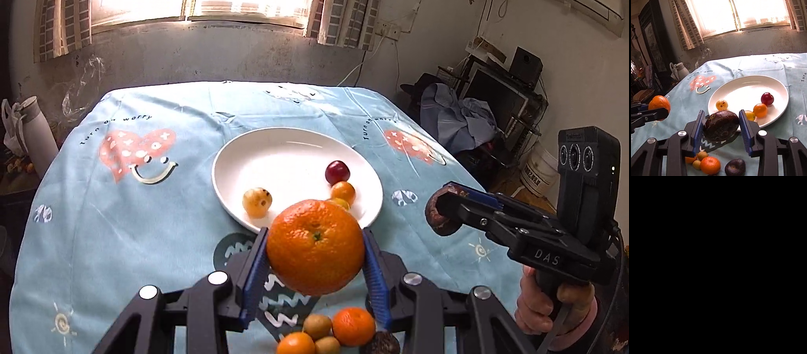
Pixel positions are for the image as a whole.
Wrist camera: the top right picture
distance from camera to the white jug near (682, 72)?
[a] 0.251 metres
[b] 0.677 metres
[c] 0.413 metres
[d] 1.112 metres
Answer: d
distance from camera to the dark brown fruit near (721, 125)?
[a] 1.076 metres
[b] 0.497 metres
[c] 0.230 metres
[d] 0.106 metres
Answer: d
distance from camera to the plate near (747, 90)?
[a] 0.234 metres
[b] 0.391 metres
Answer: b
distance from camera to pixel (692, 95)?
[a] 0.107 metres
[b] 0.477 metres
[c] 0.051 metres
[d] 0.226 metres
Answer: b
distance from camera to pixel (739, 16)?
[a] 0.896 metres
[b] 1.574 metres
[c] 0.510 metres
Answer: a
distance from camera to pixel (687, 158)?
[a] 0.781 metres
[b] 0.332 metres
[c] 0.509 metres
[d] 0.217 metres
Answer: d
